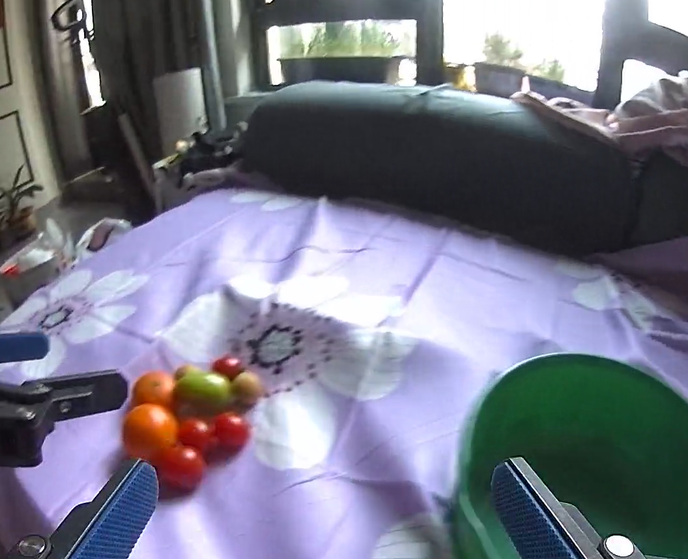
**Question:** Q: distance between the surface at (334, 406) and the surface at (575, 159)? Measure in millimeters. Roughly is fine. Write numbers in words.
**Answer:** five hundred thirty-three millimetres

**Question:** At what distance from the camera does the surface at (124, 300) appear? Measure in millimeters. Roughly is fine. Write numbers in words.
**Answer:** four hundred thirty-nine millimetres

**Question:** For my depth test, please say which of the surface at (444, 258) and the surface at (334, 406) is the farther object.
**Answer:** the surface at (444, 258)

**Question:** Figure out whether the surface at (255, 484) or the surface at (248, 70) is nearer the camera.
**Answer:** the surface at (255, 484)

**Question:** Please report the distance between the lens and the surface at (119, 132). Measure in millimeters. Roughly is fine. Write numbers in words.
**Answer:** one thousand two hundred seventy millimetres

